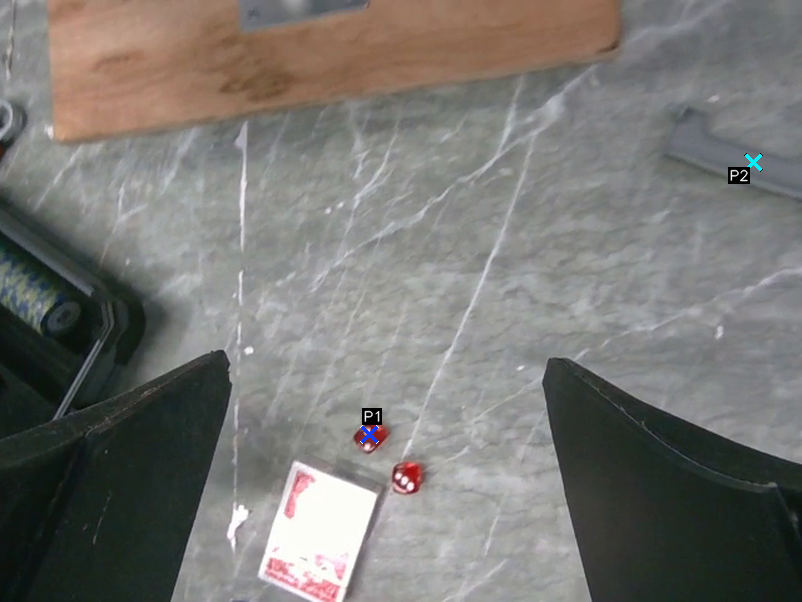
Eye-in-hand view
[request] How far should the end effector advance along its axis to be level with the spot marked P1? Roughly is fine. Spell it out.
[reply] nine centimetres
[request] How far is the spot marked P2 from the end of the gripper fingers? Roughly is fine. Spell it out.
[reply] thirty-two centimetres
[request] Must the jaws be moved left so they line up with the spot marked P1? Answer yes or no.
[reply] yes
